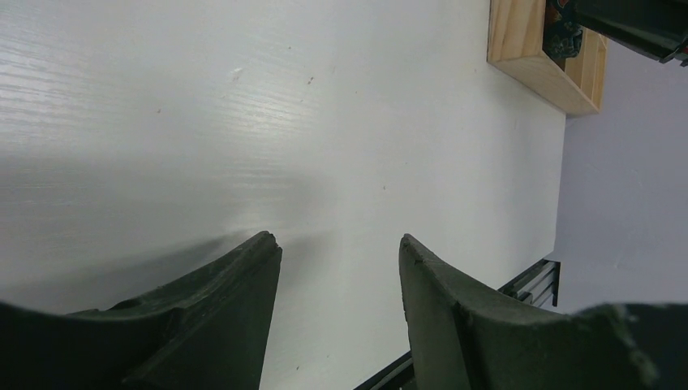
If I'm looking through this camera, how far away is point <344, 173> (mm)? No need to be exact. 208
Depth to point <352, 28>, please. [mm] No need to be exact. 202
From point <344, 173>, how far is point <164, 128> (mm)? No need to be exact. 103
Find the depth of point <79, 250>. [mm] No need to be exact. 114
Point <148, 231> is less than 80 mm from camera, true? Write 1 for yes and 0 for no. 0
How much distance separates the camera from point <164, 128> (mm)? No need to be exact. 131
